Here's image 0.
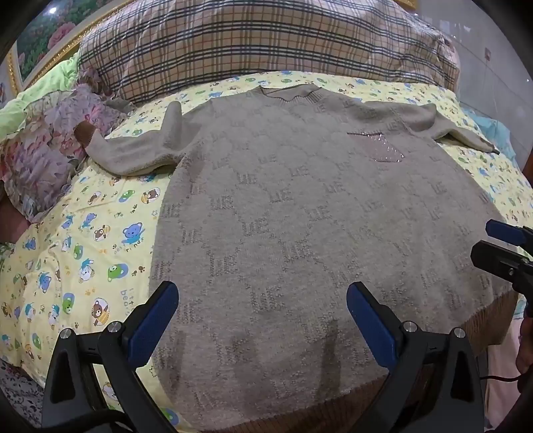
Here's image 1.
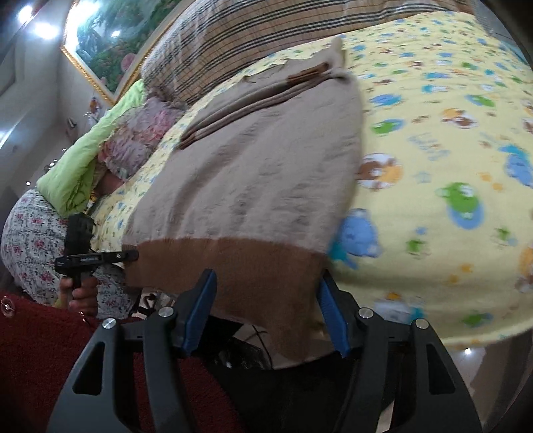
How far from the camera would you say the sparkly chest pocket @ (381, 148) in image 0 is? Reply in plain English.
The camera is 0.264 metres from the sparkly chest pocket @ (381, 148) in image 0.
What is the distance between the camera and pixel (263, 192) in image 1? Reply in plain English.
The depth is 0.158 metres.
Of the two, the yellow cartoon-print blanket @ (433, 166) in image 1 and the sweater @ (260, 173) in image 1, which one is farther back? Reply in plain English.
the sweater
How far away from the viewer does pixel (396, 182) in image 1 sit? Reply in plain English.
Approximately 0.095 metres.
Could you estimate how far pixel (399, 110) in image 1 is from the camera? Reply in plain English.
That's 0.123 metres.
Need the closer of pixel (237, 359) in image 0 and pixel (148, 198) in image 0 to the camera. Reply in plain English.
Pixel (237, 359) in image 0 is the nearer one.
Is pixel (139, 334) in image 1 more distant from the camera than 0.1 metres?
Nope.
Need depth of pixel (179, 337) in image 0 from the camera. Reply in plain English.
It's about 0.143 metres away.
